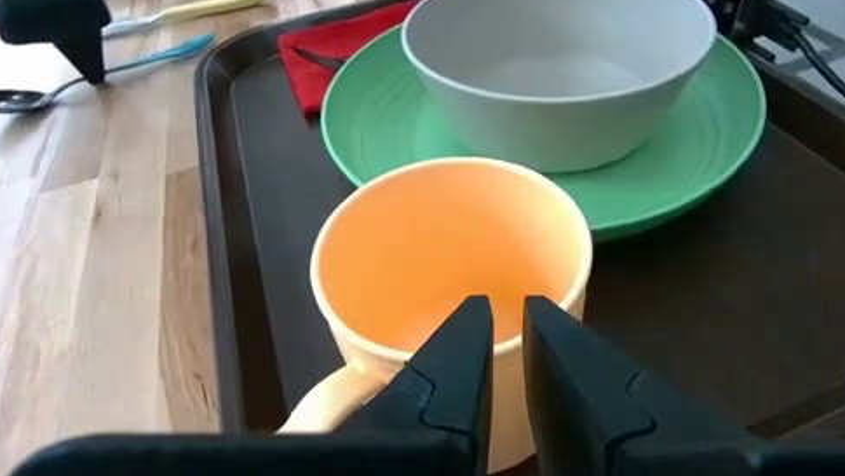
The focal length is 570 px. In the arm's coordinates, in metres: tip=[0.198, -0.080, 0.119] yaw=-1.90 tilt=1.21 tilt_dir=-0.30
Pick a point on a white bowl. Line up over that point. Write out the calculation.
White bowl: at (556, 49)
Spot straight below the gripper: below the picture
Gap right in the picture: about 0.050 m
Gap up in the picture: about 0.313 m
Picture right, in the arm's axes = (cos(yaw), sin(yaw)) = (cos(-1.90), sin(-1.90)) = (-0.323, -0.946)
Picture up, in the arm's axes = (-sin(yaw), cos(yaw)) = (0.946, -0.323)
Move = gap right * picture right + gap up * picture up = 0.050 * (-0.323, -0.946) + 0.313 * (0.946, -0.323) = (0.280, -0.148) m
Target = tip + move = (0.198, -0.080) + (0.280, -0.148) = (0.478, -0.228) m
Length of the move = sqrt(0.280^2 + (-0.148)^2) = 0.317 m
Already lined up (within 0.02 m)? 0.317 >= 0.02, so no
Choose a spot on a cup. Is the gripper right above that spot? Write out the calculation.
Cup: at (460, 229)
Spot straight below the gripper: below the picture
Gap right in the picture: about -0.016 m
Gap up in the picture: about 0.094 m
Picture right, in the arm's axes = (cos(yaw), sin(yaw)) = (cos(-1.90), sin(-1.90)) = (-0.323, -0.946)
Picture up, in the arm's axes = (-sin(yaw), cos(yaw)) = (0.946, -0.323)
Move = gap right * picture right + gap up * picture up = -0.016 * (-0.323, -0.946) + 0.094 * (0.946, -0.323) = (0.094, -0.015) m
Target = tip + move = (0.198, -0.080) + (0.094, -0.015) = (0.292, -0.095) m
Length of the move = sqrt(0.094^2 + (-0.015)^2) = 0.095 m
Lined up (within 0.02 m)? 0.095 >= 0.02, so no
